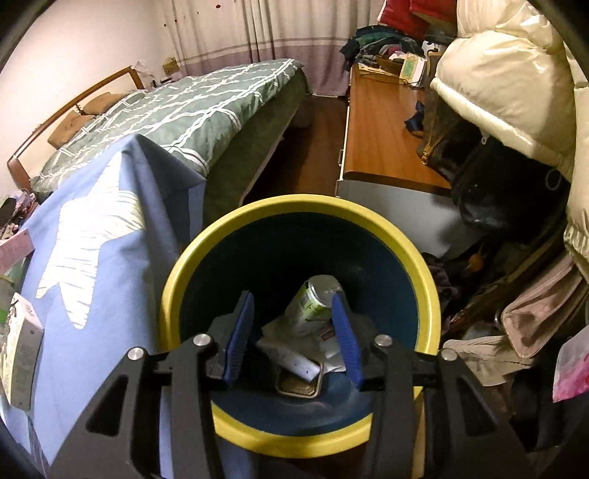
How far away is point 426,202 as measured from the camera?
1.441 ft

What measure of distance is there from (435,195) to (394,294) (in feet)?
1.12

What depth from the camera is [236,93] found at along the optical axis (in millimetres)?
871

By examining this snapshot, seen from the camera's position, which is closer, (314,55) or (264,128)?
(264,128)

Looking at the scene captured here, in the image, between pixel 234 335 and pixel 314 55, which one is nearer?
pixel 234 335

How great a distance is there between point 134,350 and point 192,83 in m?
1.98

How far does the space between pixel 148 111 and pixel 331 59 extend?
1.96 meters

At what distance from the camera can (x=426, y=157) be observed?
434 mm

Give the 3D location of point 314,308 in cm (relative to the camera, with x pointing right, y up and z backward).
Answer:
(2.8, -8.1, -26.7)

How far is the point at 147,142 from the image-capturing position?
0.877 feet

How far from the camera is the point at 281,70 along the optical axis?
121.6 centimetres

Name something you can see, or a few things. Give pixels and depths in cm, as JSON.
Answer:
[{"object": "bin", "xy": [299, 213], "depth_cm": 23.1}]

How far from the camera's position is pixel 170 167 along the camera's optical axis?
1.061 feet

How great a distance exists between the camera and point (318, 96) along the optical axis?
2351mm

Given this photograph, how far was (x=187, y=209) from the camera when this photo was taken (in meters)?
0.43

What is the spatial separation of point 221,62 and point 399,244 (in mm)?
3108

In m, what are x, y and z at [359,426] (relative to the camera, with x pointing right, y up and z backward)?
(0.045, -0.121, -0.107)

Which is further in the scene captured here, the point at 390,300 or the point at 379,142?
the point at 379,142
